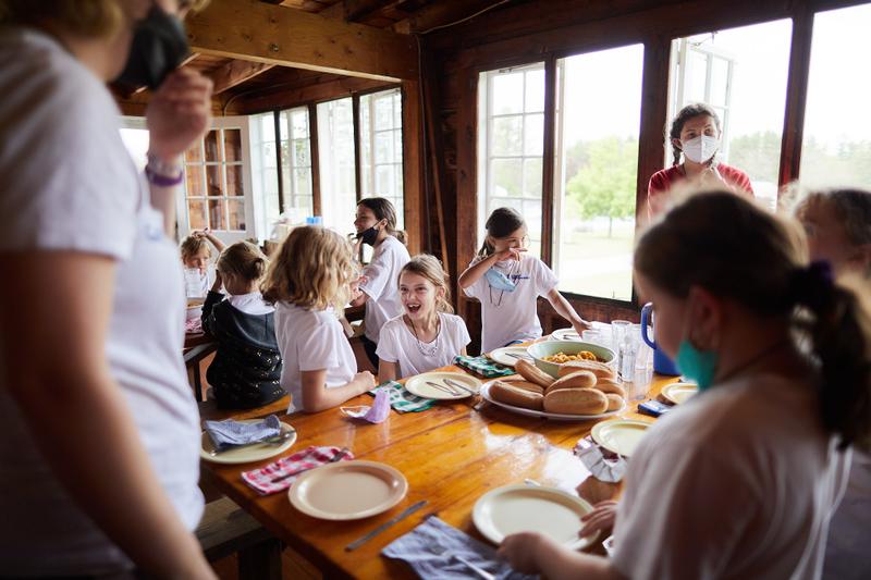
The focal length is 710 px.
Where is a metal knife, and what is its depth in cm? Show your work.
Pixel: (385, 526)
Endpoints: (345, 550), (426, 501)
Size in pixels = sqrt((426 - 345)^2 + (550 - 501)^2) = 95 px
True size: about 17.0 cm
Distance from the camera = focal length * true size / size in pixels = 710 * 17.0 / 95 = 127.1 cm
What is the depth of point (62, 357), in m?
0.779
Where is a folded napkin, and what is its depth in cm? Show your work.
Pixel: (291, 467)
Endpoints: (248, 484), (350, 452)
Size in pixels = sqrt((350 - 248)^2 + (484 - 452)^2) = 107 px
True size: about 21.4 cm
Distance from the camera = focal length * true size / size in pixels = 710 * 21.4 / 107 = 142.0 cm
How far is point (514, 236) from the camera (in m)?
2.769
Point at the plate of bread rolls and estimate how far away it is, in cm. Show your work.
Pixel: (560, 391)
Endpoints: (481, 391), (625, 392)
Size in pixels = sqrt((625 - 481)^2 + (392 - 391)^2) = 144 px
True size: about 34.7 cm
Distance from the camera = focal length * true size / size in pixels = 710 * 34.7 / 144 = 171.1 cm
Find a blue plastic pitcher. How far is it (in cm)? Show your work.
Pixel: (658, 353)
Endpoints: (641, 309), (671, 375)
Size in pixels = sqrt((671 - 641)^2 + (375 - 309)^2) = 72 px
True size: about 20.6 cm
Distance from the camera = focal length * true size / size in pixels = 710 * 20.6 / 72 = 203.1 cm
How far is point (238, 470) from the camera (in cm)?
141.9
